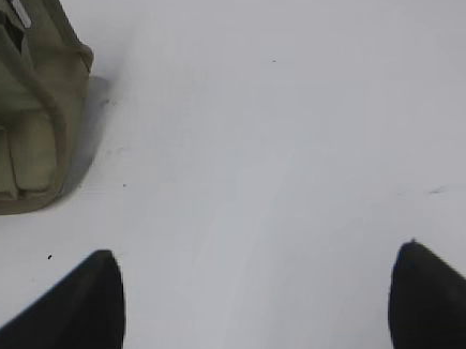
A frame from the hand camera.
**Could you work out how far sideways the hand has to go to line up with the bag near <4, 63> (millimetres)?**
150 millimetres to the left

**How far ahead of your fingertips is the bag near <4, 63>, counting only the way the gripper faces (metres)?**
0.228 metres

